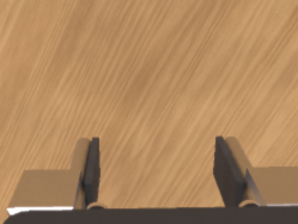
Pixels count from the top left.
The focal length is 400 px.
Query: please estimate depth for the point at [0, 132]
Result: 0.187 m
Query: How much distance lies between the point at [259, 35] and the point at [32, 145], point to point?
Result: 0.118 m
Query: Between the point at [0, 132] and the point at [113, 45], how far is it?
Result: 0.068 m
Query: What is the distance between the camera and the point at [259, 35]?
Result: 0.182 m
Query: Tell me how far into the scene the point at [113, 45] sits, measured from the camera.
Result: 0.176 m
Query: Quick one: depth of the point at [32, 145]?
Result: 0.192 m
